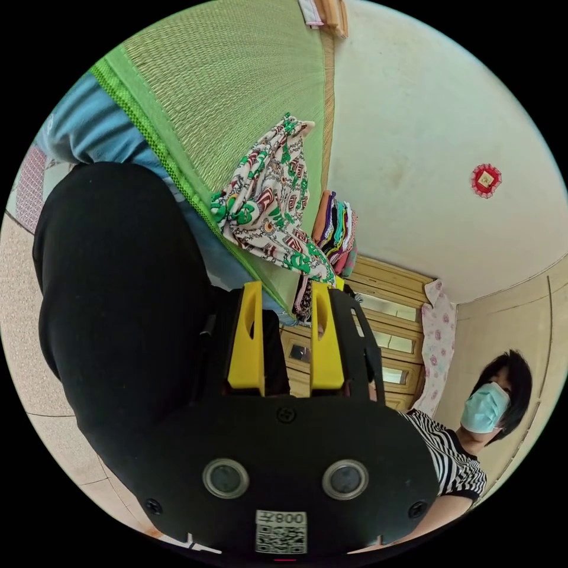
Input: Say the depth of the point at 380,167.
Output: 3.5 ft
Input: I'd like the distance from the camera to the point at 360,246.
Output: 7.5 ft
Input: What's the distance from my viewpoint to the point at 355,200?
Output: 5.0 ft
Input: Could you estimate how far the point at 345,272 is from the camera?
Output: 6.3 ft
